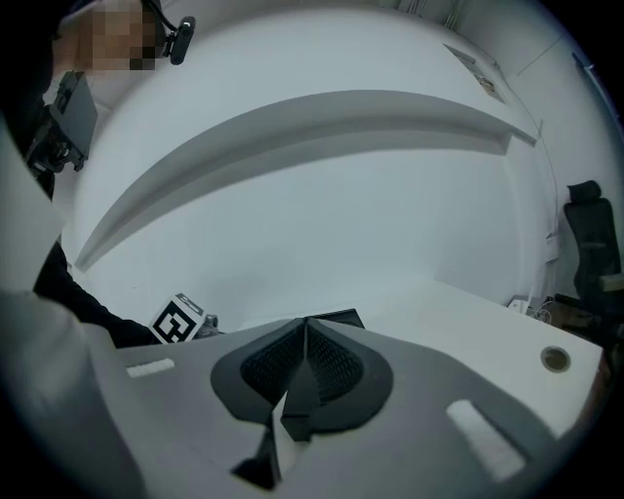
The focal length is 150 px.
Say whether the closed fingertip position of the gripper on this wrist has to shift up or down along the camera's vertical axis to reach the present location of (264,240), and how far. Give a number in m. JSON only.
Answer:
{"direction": "up", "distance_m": 0.081}

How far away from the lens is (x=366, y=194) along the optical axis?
51.2 cm

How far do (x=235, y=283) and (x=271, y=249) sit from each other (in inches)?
8.41

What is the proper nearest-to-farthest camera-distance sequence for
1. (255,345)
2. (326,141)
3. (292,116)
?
(255,345)
(292,116)
(326,141)

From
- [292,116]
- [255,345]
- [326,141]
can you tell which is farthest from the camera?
[326,141]

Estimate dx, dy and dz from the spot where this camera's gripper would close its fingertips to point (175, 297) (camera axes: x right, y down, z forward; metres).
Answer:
(-0.192, 0.022, 0.061)

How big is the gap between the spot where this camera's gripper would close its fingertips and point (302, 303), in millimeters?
464

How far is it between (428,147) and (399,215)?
387 millimetres

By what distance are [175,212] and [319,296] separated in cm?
79.2

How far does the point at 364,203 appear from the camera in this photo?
0.514 meters

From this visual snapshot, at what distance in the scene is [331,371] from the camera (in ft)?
0.230

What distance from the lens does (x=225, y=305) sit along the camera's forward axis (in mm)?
563

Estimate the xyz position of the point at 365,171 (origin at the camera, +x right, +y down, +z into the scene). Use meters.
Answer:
(0.212, -0.295, 0.509)

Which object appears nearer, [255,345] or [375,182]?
[255,345]

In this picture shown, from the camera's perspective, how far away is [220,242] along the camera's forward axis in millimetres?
555

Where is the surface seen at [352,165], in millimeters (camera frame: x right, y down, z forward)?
(164, -317, 511)

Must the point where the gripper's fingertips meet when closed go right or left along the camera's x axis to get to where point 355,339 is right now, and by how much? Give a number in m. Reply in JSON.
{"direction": "right", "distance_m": 0.031}

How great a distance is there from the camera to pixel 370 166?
50.6 centimetres

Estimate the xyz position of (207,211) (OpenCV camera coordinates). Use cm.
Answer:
(-44.7, -16.0, 55.6)

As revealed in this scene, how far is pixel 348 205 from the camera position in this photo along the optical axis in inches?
20.39

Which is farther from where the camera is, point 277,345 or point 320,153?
point 320,153

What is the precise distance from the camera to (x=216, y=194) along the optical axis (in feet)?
1.806

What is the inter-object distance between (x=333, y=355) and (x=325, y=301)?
0.490 metres

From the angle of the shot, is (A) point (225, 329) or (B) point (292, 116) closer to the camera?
(B) point (292, 116)

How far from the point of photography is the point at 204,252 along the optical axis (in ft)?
1.845

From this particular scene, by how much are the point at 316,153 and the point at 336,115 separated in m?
0.193

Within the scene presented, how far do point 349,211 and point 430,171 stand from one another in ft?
1.399
